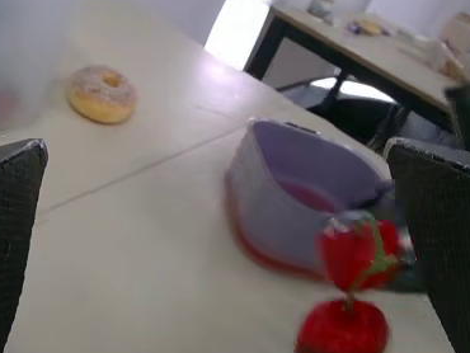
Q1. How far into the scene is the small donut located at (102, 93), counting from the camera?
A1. It's roughly 20.5 inches from the lens.

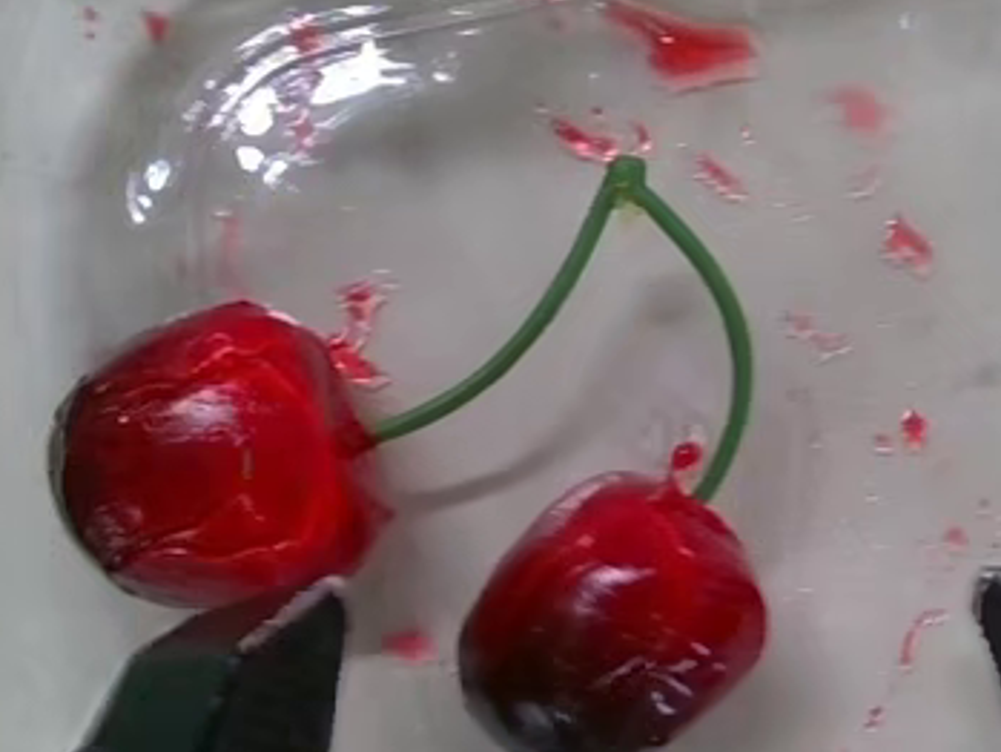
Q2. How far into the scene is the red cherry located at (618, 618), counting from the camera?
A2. It's roughly 3.9 inches from the lens.

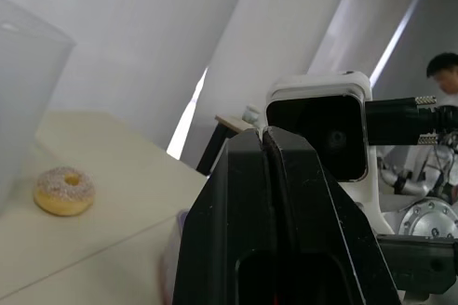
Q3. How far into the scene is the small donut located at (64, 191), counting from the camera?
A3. It's roughly 18.4 inches from the lens.

